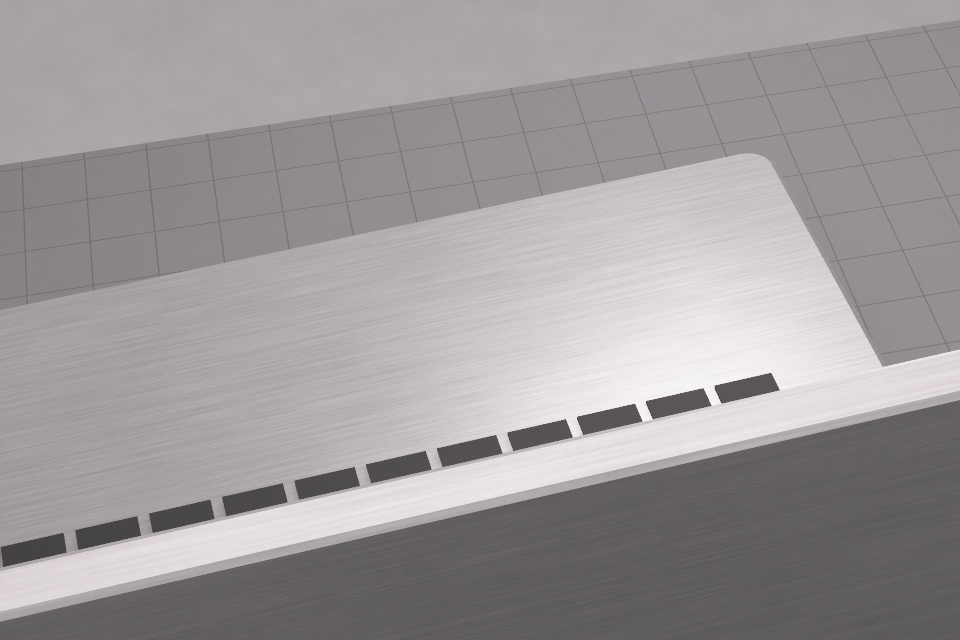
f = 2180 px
What's the camera's distance to the spot at 249,327? (in meters) Format: JSON
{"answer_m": 0.61}
I need to know which of the spot at 727,612 and the spot at 299,78 is farther from the camera. Format: JSON
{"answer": "spot at 299,78"}
need distance the spot at 354,92 to the spot at 727,612
(in meters) Format: JSON
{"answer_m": 1.49}
Report the point-to-point distance between the spot at 299,78 and the spot at 914,425. (in meters) Format: JSON
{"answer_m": 1.55}
Next, the distance between the spot at 250,427 and the spot at 303,560. (in meters) Format: JSON
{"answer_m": 0.28}
